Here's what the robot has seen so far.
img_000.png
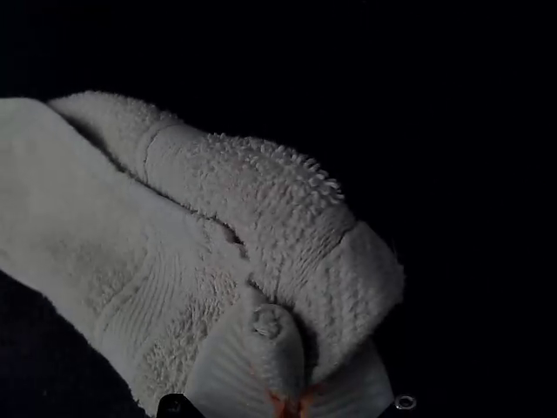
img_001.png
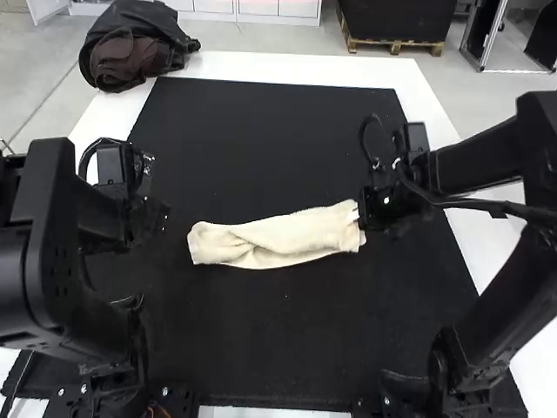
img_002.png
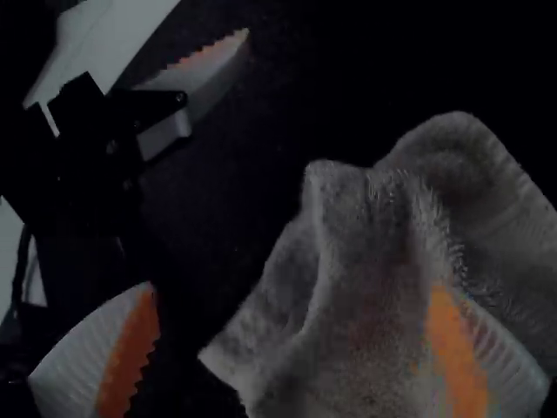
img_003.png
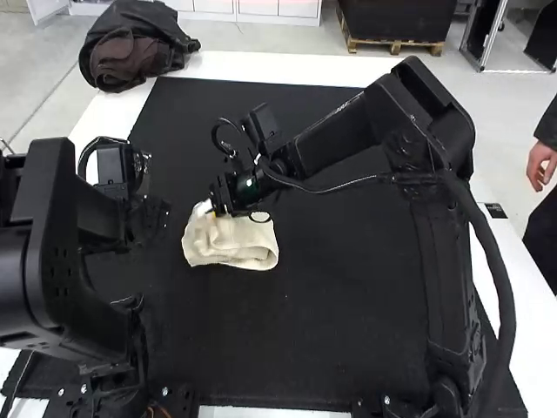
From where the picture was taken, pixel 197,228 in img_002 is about 28.1 cm away.
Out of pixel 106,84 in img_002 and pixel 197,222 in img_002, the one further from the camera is pixel 106,84 in img_002.
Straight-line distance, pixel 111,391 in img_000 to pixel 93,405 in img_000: 1.9 cm.
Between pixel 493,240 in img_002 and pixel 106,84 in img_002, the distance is 37.4 cm.
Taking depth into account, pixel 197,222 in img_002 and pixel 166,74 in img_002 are 14.0 cm apart.
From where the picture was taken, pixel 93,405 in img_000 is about 21.8 cm away.
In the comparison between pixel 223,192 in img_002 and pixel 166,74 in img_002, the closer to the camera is pixel 166,74 in img_002.
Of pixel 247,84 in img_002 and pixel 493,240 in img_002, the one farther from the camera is pixel 247,84 in img_002.
